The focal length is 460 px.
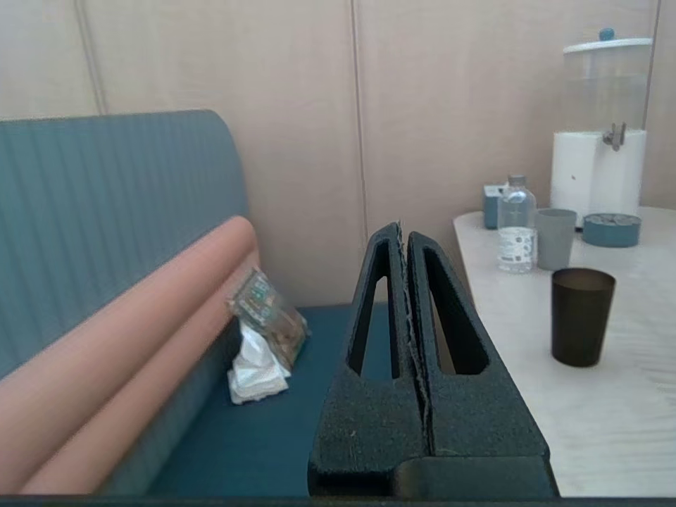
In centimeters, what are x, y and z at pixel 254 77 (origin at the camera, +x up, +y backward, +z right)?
(51.0, -134.8, -24.1)

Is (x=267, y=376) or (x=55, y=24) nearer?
(x=267, y=376)

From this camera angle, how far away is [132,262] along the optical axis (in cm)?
83.8

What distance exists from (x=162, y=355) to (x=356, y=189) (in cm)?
82.5

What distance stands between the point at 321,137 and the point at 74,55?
731 millimetres

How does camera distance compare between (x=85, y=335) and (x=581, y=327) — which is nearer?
(x=581, y=327)

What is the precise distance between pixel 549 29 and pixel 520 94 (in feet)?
0.614

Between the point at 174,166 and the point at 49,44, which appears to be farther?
the point at 49,44

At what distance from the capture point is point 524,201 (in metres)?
0.883

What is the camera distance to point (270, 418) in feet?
3.291

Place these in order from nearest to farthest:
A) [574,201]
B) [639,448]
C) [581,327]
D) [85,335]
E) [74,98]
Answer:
[639,448], [581,327], [85,335], [574,201], [74,98]

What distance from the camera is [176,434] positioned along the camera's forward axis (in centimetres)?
94.9

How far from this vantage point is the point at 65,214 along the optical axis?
26.70 inches

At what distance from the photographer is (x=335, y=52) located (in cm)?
131.7

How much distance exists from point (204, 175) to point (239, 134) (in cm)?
31.0

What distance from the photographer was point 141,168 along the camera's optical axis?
0.884 m

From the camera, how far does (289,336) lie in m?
1.205

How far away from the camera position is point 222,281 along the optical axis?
111.1 cm

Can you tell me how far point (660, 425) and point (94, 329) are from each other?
763 millimetres

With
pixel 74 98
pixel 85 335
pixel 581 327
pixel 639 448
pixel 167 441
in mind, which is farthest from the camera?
pixel 74 98

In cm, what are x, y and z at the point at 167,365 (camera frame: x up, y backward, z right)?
(-20.4, -84.3, -30.9)

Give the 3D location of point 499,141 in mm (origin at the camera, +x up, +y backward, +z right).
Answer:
(342, -1386, 497)

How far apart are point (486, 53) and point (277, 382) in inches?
42.15
